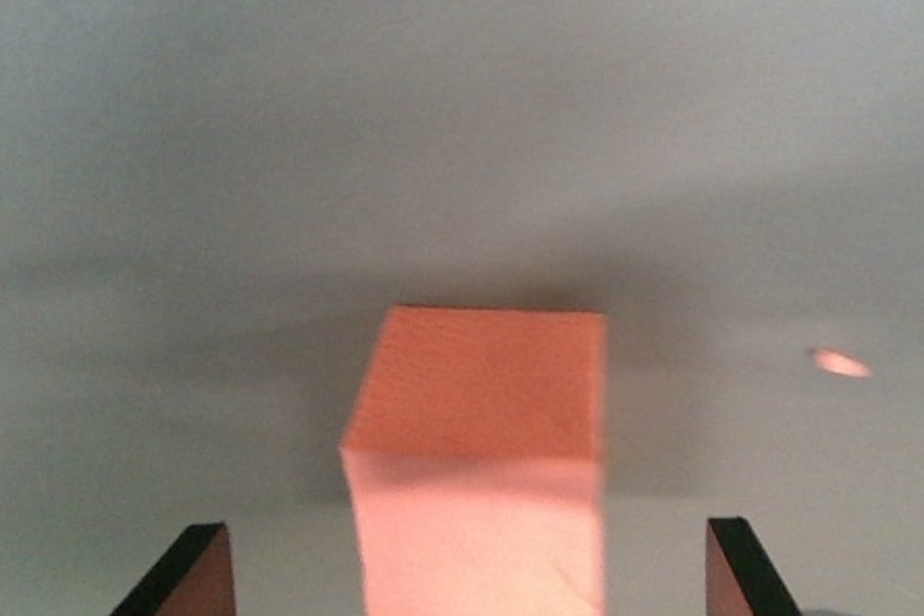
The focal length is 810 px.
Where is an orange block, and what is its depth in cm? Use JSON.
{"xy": [473, 431], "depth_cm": 18.7}
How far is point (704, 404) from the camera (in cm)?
24.8
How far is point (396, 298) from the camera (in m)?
0.239
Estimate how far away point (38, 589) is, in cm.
30.8
